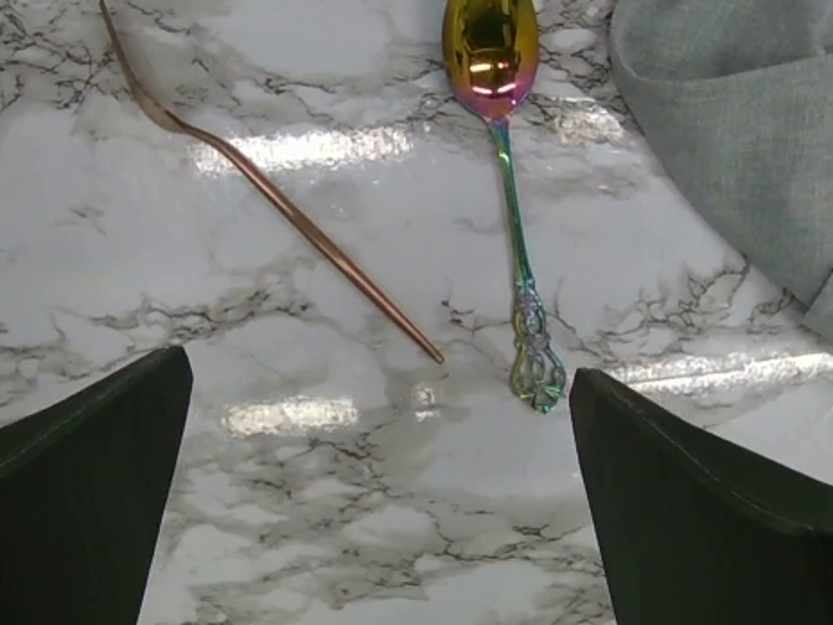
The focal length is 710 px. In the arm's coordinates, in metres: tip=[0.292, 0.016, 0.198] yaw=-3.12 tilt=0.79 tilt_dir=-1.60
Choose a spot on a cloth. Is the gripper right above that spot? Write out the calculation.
Cloth: pixel (796, 67)
Where the gripper would land: (372, 301)
Error right in the image ≈ 0.172 m
Error up in the image ≈ 0.098 m
Image right, in the arm's axes = (cos(yaw), sin(yaw)) = (cos(-3.12), sin(-3.12)) = (-1.000, -0.022)
Image up, in the arm's axes = (-sin(yaw), cos(yaw)) = (0.022, -1.000)
Move = error right × image right + error up × image up = 0.172 × (-1.000, -0.022) + 0.098 × (0.022, -1.000) = (-0.170, -0.102) m
Target = tip + move = (0.292, 0.016) + (-0.170, -0.102) = (0.122, -0.086) m
Distance to move = √((-0.170)² + (-0.102)²) = 0.198 m
Lined up (within 0.02 m)? 0.198 ≥ 0.02, so no
